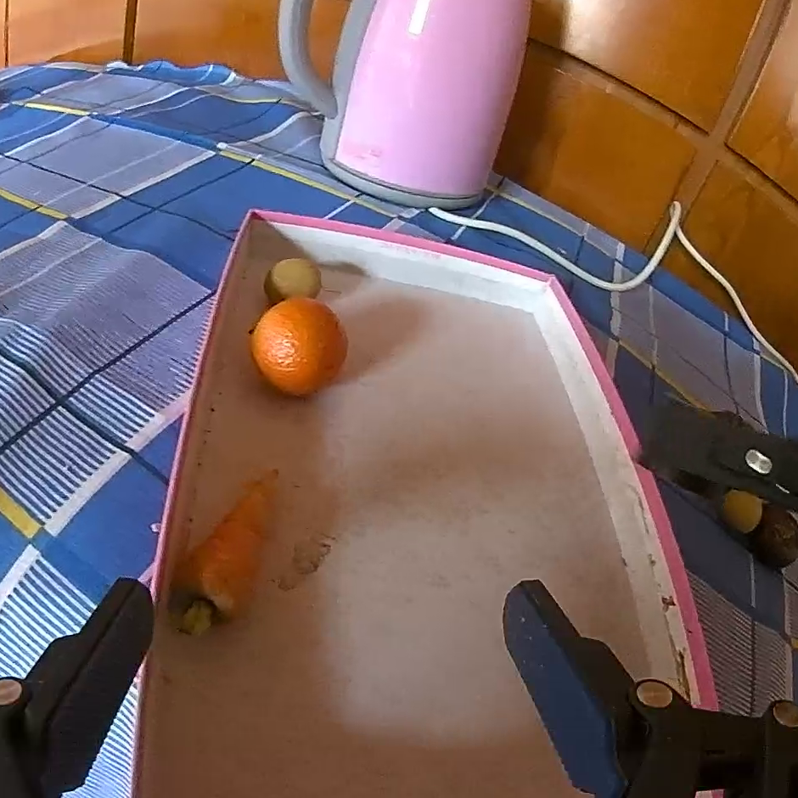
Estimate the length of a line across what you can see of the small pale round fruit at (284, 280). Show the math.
True span ≈ 2.7 cm
Edge pixels: (264, 284), (320, 274)
Apparent span = sqrt((320 - 264)^2 + (284 - 274)^2) = 57 px
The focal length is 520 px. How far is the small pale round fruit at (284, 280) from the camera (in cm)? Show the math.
Distance from the camera = focal length * true span / apparent span = 520 * 2.7 / 57 = 24.6 cm
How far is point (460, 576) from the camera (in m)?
0.18
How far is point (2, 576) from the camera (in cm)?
14.9
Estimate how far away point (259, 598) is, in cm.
16.1
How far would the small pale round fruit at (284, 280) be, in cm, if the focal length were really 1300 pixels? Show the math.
Distance from the camera = focal length * true span / apparent span = 1300 * 2.7 / 57 = 61.6 cm
